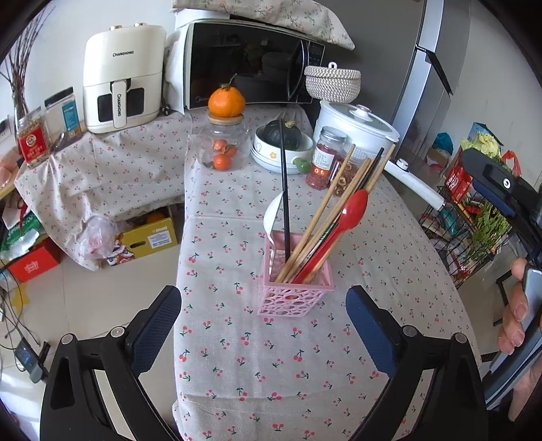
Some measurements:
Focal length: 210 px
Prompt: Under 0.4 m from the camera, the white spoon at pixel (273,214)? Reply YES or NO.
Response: YES

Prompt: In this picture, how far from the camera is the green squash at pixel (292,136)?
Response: 0.467 m

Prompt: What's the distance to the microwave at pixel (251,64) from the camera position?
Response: 0.443 m

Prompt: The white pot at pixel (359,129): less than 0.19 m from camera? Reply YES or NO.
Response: NO

